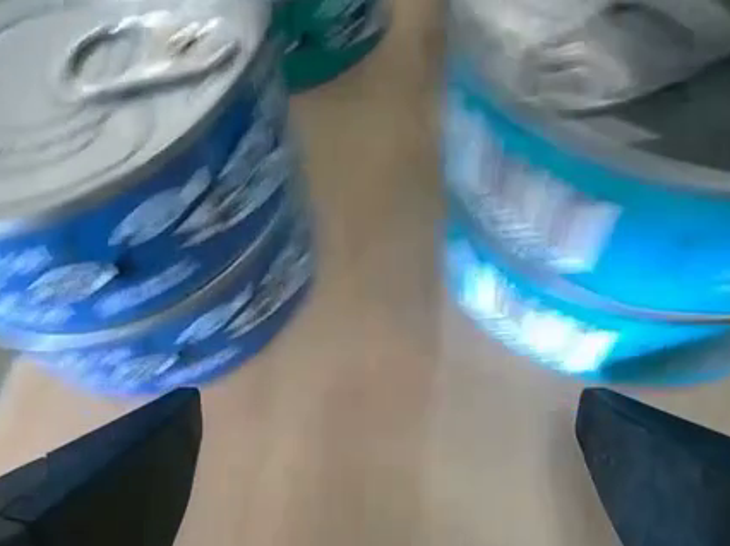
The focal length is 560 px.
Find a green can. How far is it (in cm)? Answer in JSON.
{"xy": [335, 28], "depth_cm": 16.8}
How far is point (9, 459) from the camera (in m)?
0.129
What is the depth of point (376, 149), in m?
0.164
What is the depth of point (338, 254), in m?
0.147
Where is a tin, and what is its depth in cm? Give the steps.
Position in the image: (175, 350)
Edges: (52, 371), (315, 265)
Apparent size = √((315 − 52)² + (371 − 265)²) = 284 px
Real size ≈ 6.3 cm
Distance from the camera = focal length × real size / apparent size = 560 × 6.3 / 284 = 12.4 cm
